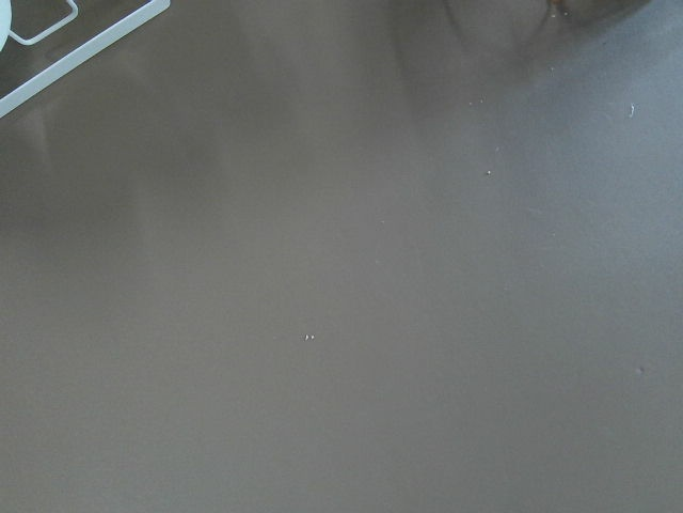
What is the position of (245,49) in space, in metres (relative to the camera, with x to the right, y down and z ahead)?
(-0.068, -0.149, 0.353)

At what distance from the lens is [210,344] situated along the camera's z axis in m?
0.339

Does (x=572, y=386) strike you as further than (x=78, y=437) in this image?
Yes

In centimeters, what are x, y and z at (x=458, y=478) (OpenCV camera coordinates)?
(8.1, 15.1, 34.4)

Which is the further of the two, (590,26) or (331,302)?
(590,26)

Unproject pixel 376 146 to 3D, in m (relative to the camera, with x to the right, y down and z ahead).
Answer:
(0.024, -0.080, 0.355)

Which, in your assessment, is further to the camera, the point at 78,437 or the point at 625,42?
the point at 625,42

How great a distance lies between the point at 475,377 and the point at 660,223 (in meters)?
0.179

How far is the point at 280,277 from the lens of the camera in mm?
345

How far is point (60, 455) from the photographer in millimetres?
328

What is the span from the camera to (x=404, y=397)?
0.345 m

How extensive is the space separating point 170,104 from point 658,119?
0.358 m

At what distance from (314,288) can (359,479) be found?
0.134m

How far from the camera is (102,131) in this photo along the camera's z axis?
343 millimetres

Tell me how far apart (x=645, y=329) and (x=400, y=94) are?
0.245 meters

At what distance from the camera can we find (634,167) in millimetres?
366

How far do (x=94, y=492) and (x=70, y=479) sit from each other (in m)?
0.018

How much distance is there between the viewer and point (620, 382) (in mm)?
355

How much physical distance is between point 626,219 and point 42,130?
1.377ft

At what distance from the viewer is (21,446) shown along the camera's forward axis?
0.327 m

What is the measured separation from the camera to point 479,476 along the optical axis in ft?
1.131
